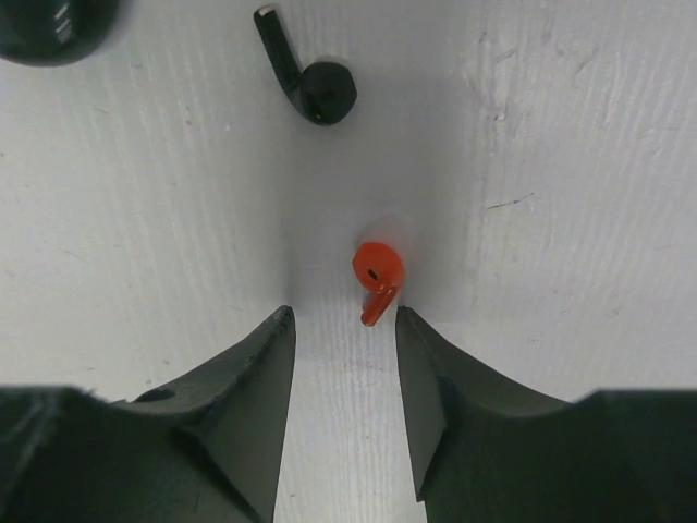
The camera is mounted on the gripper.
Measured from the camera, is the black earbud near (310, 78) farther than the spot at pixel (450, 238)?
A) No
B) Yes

A

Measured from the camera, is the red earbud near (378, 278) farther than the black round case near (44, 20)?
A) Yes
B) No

A

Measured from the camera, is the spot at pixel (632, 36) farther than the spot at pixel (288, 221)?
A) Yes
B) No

B

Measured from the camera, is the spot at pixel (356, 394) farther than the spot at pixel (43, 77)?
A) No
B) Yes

B

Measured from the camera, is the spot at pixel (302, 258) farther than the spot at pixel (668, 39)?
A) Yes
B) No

A

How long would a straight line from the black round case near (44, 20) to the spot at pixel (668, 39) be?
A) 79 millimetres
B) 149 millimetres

B

